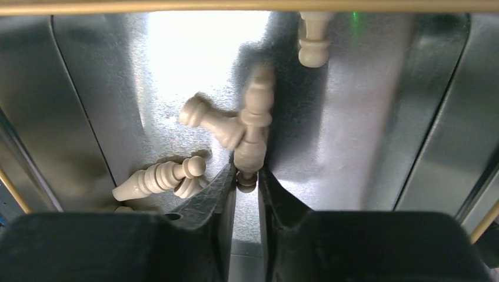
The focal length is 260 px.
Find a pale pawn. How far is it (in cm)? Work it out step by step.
Location: (196, 116)
Endpoints: (184, 106), (240, 139)
Size in the image = √((240 − 184)² + (139 − 106)²) = 65 px
Real size ≈ 3.2 cm
Depth = focal length × real size ÷ size in the image = 260 × 3.2 ÷ 65 = 12.8 cm
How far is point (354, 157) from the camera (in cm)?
14.0
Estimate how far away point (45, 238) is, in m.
0.032
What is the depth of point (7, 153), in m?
0.102
